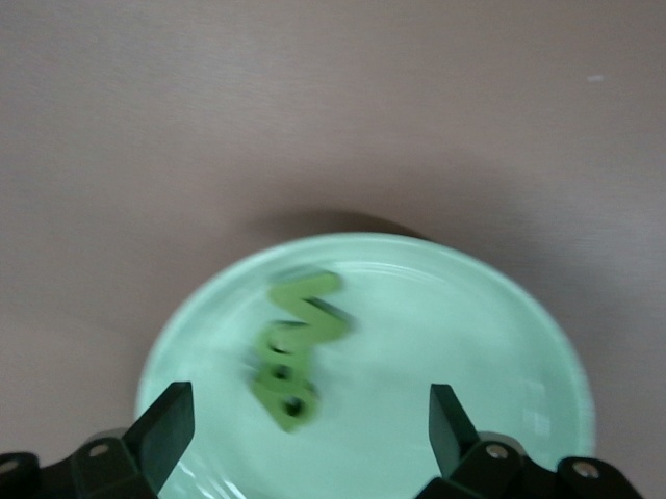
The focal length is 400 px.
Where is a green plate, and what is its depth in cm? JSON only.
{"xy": [438, 317], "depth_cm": 18.6}
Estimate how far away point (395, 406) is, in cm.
20.0
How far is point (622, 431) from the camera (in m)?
0.205
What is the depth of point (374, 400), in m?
0.200
